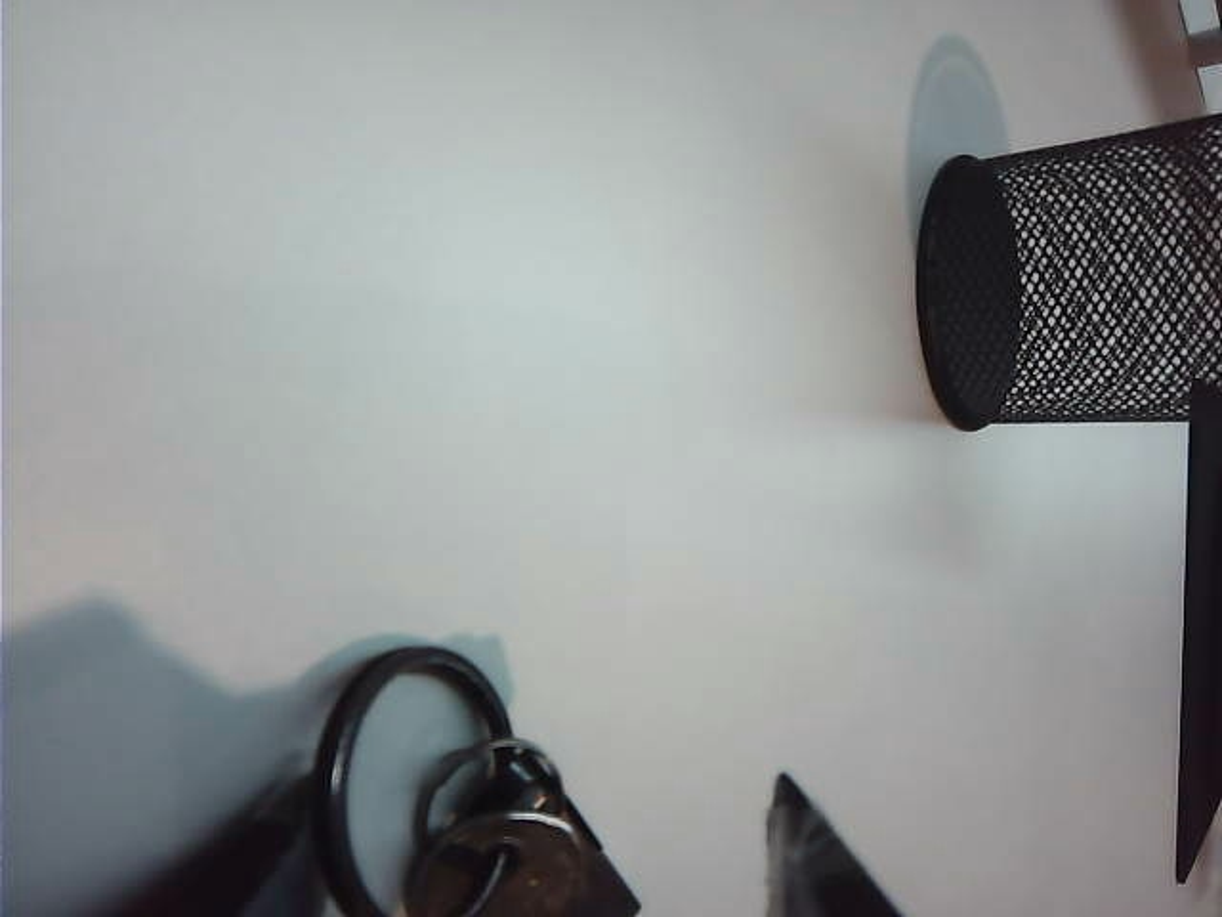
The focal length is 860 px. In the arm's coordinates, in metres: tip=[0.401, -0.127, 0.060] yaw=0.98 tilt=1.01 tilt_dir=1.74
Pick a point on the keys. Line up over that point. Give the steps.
Keys: pixel (476, 841)
Where the gripper would land: (397, 766)
Offset right in the picture ≈ 0.010 m
Offset up in the picture ≈ -0.009 m
Picture right, in the arm's axes = (cos(yaw), sin(yaw)) = (cos(0.98), sin(0.98)) = (0.557, 0.830)
Picture up, in the arm's axes = (-sin(yaw), cos(yaw)) = (-0.830, 0.557)
Move = offset right · picture right + offset up · picture up = 0.010 · (0.557, 0.830) + (-0.009) · (-0.830, 0.557) = (0.013, 0.003) m
New position = tip + move = (0.401, -0.127) + (0.013, 0.003) = (0.414, -0.124) m
Length of the move = √(0.013² + 0.003²) = 0.013 m
Lined up to begin with (within 0.02 m)? 0.013 < 0.02, so yes
